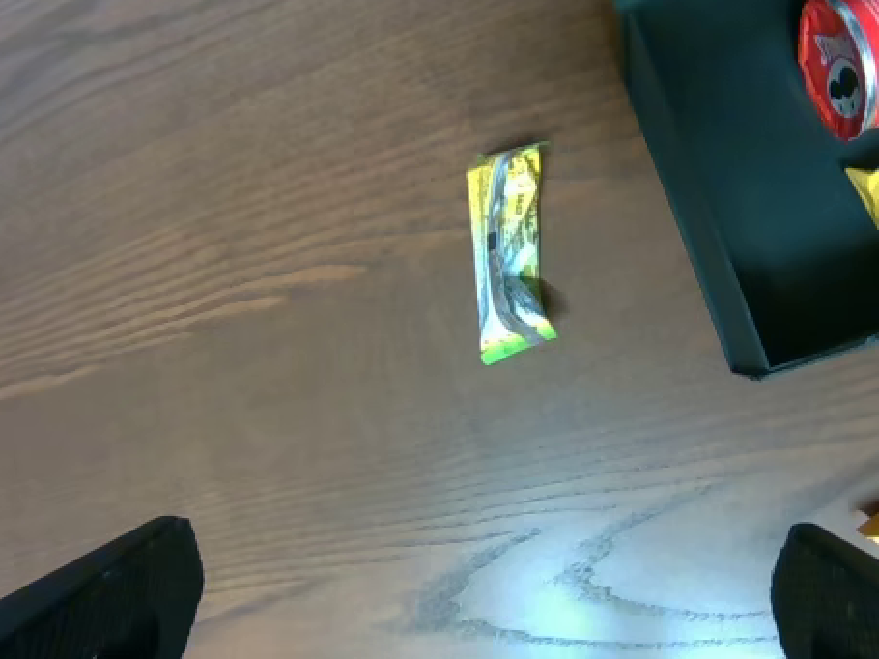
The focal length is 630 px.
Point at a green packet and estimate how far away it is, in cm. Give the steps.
Position in the image: (505, 174)
Opposite edges: (504, 154), (518, 350)
Apparent span = √((518 − 504)² + (350 − 154)²) = 196 px
True span ≈ 11.1 cm
Depth = focal length × true span ÷ apparent span = 630 × 11.1 ÷ 196 = 35.7 cm
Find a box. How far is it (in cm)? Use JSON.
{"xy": [810, 294], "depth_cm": 33.5}
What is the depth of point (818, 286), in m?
0.33
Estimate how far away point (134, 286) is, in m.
0.45
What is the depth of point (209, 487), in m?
0.42
